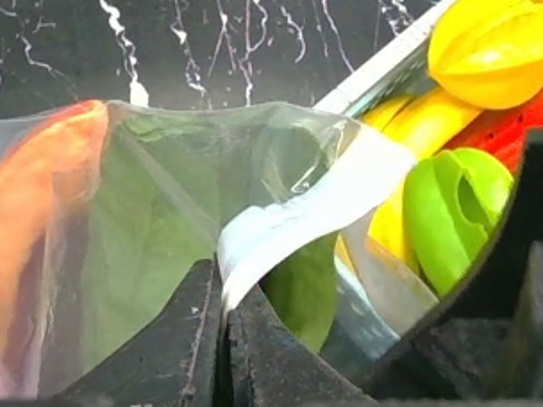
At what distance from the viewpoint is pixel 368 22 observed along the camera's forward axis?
46.8 centimetres

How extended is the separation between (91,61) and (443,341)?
30.0cm

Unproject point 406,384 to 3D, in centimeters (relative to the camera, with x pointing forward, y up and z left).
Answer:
(19.9, -5.1, -3.7)

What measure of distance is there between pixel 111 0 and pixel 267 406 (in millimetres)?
397

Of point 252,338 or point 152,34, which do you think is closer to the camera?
point 252,338

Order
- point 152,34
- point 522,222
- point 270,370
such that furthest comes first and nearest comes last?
point 152,34, point 522,222, point 270,370

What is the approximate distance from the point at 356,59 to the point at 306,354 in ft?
1.26

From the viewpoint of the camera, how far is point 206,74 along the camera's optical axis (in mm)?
432

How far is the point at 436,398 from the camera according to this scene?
197 mm

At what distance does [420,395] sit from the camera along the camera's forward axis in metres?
0.20

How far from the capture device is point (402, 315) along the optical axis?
12.88 inches

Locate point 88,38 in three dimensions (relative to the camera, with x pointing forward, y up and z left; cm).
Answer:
(42.1, 10.1, 11.2)

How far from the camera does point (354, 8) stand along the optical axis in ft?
1.54

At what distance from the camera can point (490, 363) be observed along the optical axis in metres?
0.19

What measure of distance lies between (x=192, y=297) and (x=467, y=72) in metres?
0.27

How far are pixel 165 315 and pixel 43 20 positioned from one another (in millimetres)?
353

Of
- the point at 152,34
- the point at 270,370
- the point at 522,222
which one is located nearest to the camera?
the point at 270,370

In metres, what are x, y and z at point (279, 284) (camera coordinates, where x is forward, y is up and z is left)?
(0.169, -0.019, -0.002)

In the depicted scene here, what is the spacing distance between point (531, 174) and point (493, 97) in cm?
20.5

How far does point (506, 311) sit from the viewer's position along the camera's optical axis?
186 millimetres

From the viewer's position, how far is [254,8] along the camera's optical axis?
451 millimetres

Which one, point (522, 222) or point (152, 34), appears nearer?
point (522, 222)
